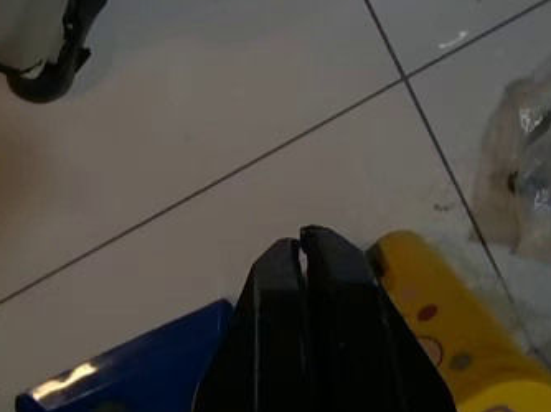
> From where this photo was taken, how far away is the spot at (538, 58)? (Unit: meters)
Along the camera's viewing axis, the spot at (538, 58) is 0.645 m out.
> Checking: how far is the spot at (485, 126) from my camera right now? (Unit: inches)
In this image, the depth of the spot at (485, 126) is roughly 26.3 in.
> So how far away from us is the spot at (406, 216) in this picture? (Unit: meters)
The spot at (406, 216) appears at a camera distance of 0.703 m.
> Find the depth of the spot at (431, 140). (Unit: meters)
The distance from the camera to the spot at (431, 140) is 0.671 m.
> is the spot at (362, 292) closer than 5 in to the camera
yes
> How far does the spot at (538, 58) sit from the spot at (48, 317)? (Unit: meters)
A string stretched from the spot at (48, 317) to the spot at (538, 58) would measure 0.563 m.
